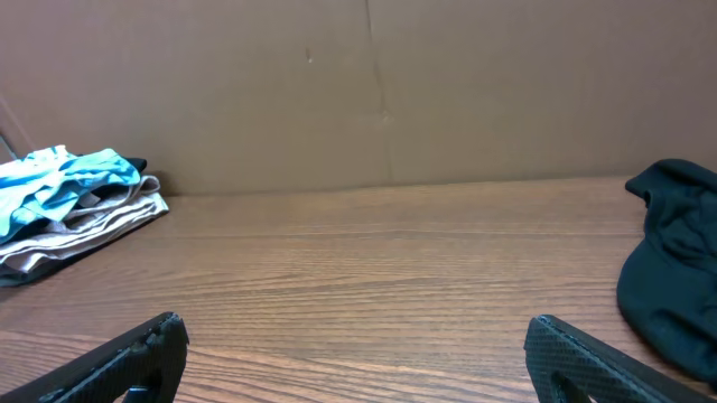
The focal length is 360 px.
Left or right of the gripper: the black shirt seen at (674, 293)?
right
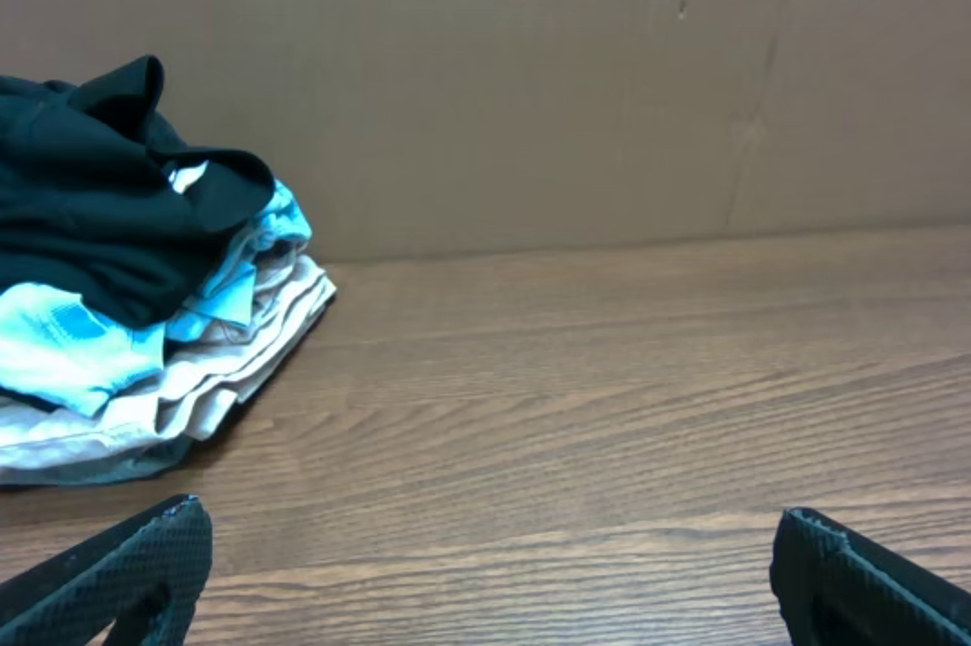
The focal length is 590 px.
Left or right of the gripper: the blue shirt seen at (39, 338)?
left
